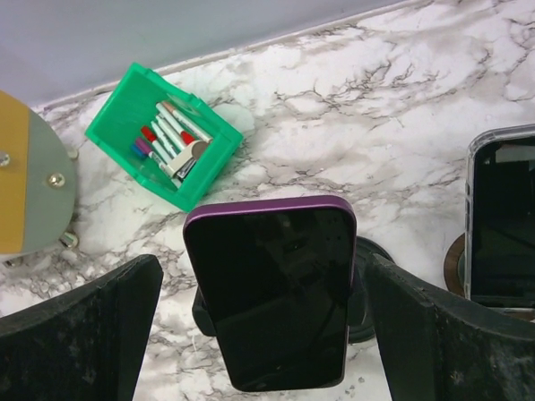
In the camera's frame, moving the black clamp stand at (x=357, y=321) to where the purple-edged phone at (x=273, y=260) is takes 0.04 meters left, 0.03 meters up and 0.03 meters back.
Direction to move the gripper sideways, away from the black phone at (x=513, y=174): left.
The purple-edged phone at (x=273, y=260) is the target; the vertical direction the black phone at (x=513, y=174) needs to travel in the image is down.
